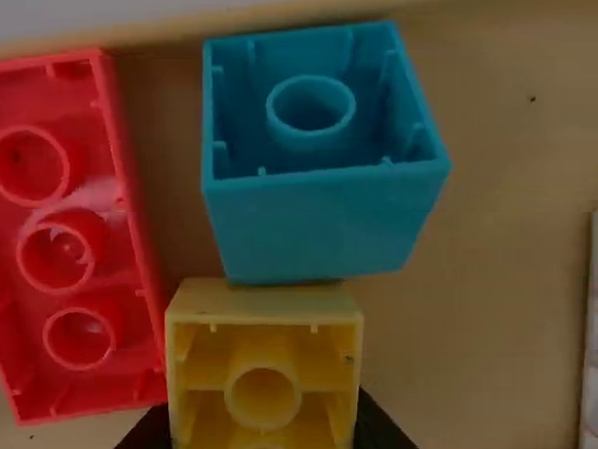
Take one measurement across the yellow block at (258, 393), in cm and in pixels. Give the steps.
Real size ~ 3.1 cm
Endpoints: (168, 393), (358, 393)
Size in pixels = 358 - 168 = 190 px
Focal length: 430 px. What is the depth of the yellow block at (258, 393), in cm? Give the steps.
Distance = focal length * real size / size in pixels = 430 * 3.1 / 190 = 7.0 cm
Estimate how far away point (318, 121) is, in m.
0.07
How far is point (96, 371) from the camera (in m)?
0.09
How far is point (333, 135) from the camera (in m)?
0.06
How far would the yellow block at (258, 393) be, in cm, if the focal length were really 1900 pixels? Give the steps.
Distance = focal length * real size / size in pixels = 1900 * 3.1 / 190 = 31.0 cm
